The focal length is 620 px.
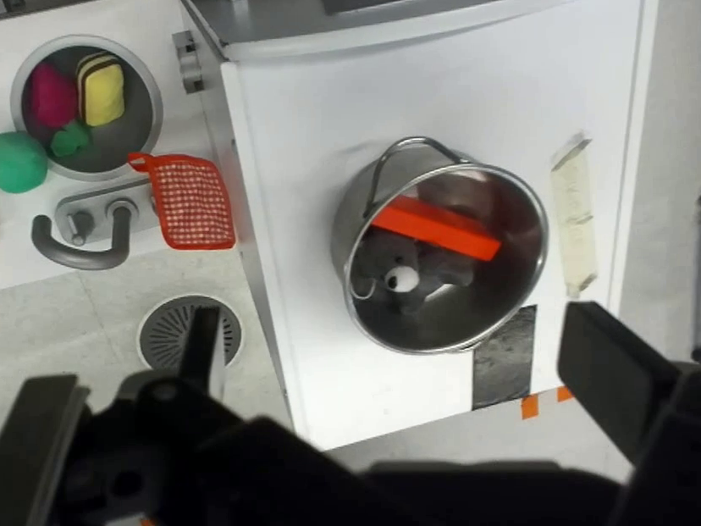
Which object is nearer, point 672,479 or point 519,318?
point 672,479

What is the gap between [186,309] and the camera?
1334 mm

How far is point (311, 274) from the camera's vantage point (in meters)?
0.397

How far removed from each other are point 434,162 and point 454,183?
0.059m

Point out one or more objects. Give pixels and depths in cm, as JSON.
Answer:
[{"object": "grey plush toy", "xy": [406, 266], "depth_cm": 37.1}, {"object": "orange-red block", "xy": [436, 228], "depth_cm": 37.0}]

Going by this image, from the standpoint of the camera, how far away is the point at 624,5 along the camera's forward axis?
37.4 centimetres

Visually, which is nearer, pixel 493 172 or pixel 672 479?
pixel 672 479

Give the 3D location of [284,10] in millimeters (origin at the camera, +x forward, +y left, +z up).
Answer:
(383, 41, 157)

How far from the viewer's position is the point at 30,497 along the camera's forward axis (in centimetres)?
7.9

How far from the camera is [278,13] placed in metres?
0.373

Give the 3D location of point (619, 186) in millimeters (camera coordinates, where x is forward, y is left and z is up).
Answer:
(433, -176, 50)

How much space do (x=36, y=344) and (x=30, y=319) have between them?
0.063 m

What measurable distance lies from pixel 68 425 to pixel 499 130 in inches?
13.42

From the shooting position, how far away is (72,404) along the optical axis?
10.3 centimetres

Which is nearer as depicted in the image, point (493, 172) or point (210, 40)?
point (493, 172)

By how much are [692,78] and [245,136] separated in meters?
1.355

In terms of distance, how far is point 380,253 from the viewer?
37.4 cm

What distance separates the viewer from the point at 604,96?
1.311ft
